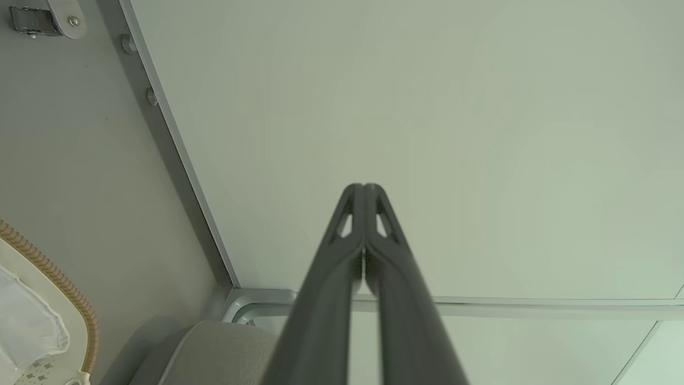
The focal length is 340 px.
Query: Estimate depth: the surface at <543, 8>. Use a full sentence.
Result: The distance between the camera and the surface at <543, 8> comes out to 45.1 centimeters.
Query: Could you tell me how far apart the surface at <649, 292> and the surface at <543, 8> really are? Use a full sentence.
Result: The surface at <649, 292> and the surface at <543, 8> are 73.7 centimeters apart.
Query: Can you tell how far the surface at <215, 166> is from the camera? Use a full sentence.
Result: From where the picture was taken, the surface at <215, 166> is about 71.0 centimeters away.
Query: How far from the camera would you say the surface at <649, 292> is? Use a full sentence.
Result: The surface at <649, 292> has a depth from the camera of 75.2 centimeters.
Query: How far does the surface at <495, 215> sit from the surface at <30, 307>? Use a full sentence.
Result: As the crow flies, the surface at <30, 307> to the surface at <495, 215> is 74.7 centimeters.
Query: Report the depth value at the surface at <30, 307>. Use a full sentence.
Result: In camera coordinates, the surface at <30, 307> has a depth of 38.3 centimeters.
